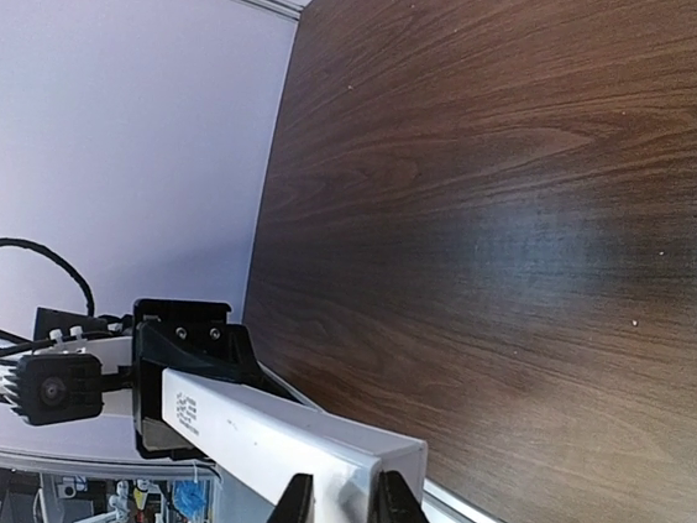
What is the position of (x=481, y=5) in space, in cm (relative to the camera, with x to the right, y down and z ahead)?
(12.9, -24.6, 33.9)

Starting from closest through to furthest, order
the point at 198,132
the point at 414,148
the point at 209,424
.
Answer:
1. the point at 209,424
2. the point at 414,148
3. the point at 198,132

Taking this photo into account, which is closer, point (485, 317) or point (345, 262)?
point (485, 317)

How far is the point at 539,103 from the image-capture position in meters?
0.277

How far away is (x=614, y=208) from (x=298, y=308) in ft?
1.388

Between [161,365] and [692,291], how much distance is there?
287 millimetres

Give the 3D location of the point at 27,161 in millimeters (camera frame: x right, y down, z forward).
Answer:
(-569, -181, 580)

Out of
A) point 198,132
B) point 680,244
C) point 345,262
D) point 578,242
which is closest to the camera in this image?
point 680,244

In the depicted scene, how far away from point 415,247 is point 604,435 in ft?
0.755

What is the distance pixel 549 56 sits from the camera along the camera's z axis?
0.891 feet

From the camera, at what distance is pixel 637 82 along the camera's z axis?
0.685ft

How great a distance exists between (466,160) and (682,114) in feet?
0.603

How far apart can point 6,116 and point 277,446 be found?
80.6 cm

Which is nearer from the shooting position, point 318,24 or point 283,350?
point 283,350

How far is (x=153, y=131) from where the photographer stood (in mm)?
702

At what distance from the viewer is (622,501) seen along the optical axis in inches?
7.03

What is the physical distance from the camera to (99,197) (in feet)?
2.147

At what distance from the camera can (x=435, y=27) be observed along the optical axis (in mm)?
395

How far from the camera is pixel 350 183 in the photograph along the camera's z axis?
0.496 meters

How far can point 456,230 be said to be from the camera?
1.105 feet

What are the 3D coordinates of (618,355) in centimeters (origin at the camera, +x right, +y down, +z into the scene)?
(15.7, 5.4, 20.5)

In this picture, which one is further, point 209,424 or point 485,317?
point 485,317
